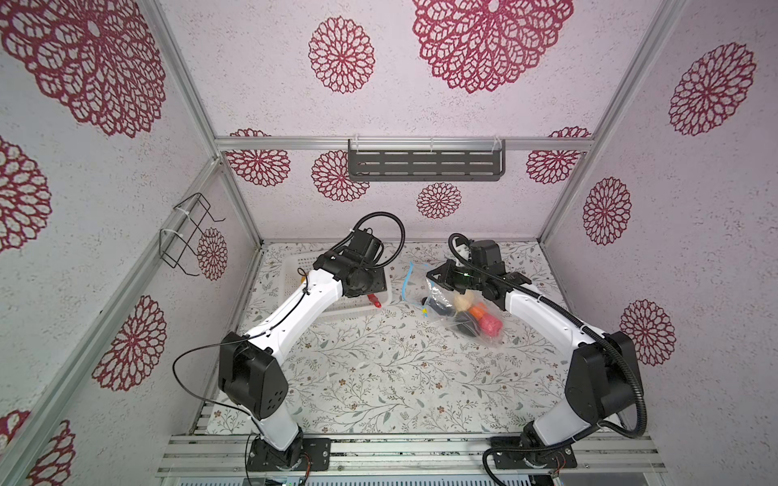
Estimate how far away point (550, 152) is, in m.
0.993
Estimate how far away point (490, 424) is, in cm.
80.1
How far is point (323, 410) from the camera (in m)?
0.823
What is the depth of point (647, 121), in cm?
78.2
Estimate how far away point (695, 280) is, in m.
0.667
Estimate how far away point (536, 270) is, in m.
1.139
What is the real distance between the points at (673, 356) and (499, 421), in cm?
44.5
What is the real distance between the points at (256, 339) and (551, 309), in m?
0.504
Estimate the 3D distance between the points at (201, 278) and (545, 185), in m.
1.198
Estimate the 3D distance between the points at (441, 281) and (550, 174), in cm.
64.4
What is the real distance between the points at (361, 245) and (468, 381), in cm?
53.3
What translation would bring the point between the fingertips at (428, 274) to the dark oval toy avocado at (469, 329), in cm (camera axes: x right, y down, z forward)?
12.2, 16.2, 2.0
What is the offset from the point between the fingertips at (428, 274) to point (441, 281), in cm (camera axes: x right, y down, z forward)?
1.9, 1.6, -10.3
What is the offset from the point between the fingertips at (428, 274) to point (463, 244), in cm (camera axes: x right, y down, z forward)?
8.5, -8.2, -6.6
